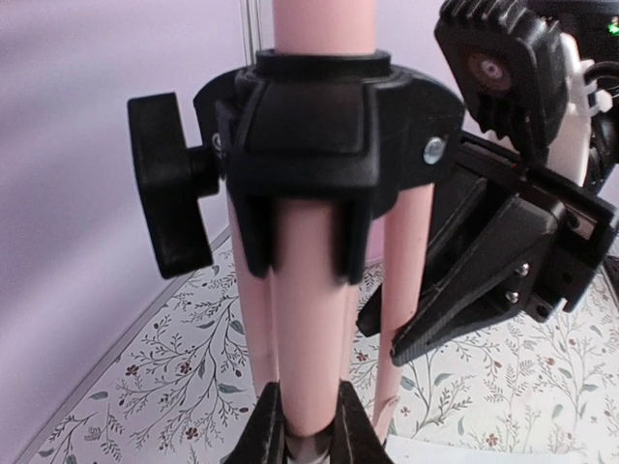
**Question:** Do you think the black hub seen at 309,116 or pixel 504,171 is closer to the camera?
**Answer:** The black hub seen at 309,116.

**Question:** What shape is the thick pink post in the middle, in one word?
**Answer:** Cylindrical

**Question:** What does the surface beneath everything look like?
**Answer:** White with a leafy floral pattern

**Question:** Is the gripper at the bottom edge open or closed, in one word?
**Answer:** Open

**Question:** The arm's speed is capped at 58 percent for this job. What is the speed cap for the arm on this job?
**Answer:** 58 percent

